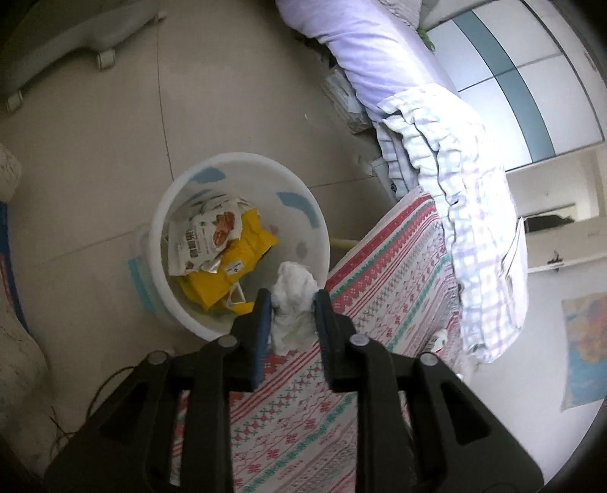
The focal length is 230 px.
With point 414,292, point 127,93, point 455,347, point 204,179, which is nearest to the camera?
point 204,179

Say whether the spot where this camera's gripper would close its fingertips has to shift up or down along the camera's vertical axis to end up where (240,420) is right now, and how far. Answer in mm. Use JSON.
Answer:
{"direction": "down", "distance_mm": 133}

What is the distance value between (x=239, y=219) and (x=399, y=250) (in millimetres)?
238

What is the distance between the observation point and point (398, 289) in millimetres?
318

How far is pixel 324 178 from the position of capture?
2.346ft

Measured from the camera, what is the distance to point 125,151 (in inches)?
15.39

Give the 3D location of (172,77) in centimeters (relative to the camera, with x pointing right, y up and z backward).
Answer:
(-33.8, 45.0, -46.7)

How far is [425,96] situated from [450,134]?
121 millimetres

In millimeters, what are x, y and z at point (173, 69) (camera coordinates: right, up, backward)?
(-344, 485, -469)

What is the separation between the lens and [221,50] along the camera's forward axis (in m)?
0.57

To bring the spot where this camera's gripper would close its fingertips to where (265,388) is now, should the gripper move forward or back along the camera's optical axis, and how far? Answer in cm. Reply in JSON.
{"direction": "forward", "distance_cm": 5.7}

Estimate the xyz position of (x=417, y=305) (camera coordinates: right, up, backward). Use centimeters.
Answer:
(21.3, -11.4, -35.0)

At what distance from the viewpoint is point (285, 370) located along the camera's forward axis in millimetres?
201

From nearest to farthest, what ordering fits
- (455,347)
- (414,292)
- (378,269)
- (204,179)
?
(204,179) → (378,269) → (414,292) → (455,347)

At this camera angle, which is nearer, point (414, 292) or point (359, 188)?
point (414, 292)

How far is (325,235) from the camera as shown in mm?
259

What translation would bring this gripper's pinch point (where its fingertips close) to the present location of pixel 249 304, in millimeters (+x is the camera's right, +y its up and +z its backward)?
(-51, -41, -127)

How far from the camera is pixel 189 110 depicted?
490mm

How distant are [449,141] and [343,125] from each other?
563mm

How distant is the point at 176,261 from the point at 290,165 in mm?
486

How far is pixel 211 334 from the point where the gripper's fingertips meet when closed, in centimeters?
9.3

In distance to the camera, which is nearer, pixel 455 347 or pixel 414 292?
pixel 414 292

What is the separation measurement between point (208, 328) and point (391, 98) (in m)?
0.55

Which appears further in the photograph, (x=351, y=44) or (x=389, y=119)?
(x=351, y=44)

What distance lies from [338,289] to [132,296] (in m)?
0.39

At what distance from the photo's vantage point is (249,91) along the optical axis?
0.60 metres

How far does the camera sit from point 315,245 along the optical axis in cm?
26.3
